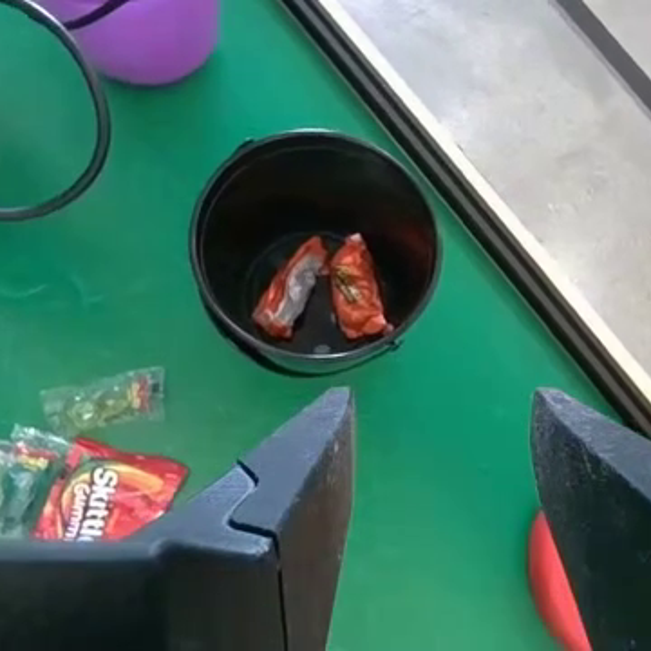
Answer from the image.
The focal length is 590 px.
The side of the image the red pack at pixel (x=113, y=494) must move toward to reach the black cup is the right.
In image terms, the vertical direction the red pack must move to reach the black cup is up.
